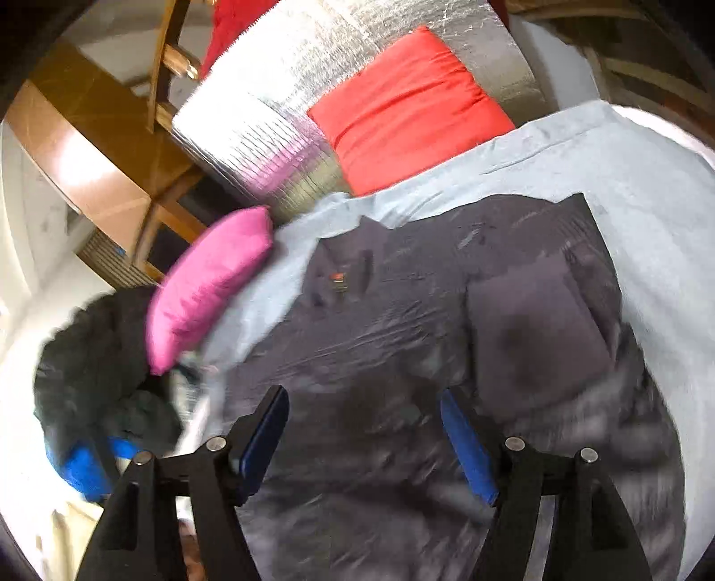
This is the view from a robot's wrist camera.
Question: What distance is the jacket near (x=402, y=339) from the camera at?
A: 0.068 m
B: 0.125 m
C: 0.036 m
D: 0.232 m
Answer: D: 0.232 m

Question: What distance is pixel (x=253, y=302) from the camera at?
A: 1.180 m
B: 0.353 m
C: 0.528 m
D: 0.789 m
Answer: C: 0.528 m

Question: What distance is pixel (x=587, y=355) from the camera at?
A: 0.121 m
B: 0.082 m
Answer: A: 0.121 m

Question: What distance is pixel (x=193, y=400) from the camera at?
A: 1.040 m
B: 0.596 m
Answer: B: 0.596 m

